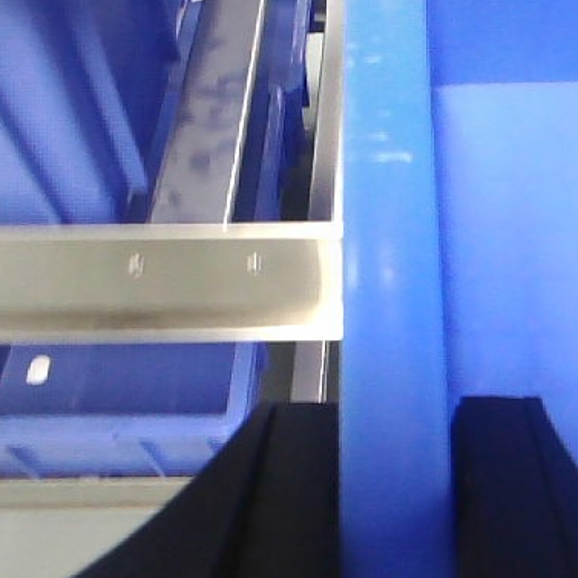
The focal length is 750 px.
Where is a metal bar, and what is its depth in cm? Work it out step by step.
Position in the image: (203, 163)
Edges: (192, 54), (255, 65)
Size in pixels = √((255 − 192)² + (65 − 54)²) = 64 px
Actual size ≈ 3.5 cm
Distance from the camera = focal length × actual size ÷ size in pixels = 750 × 3.5 ÷ 64 = 41.0 cm
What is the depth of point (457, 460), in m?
0.094
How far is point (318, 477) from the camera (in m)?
0.092
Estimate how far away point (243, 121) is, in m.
0.406
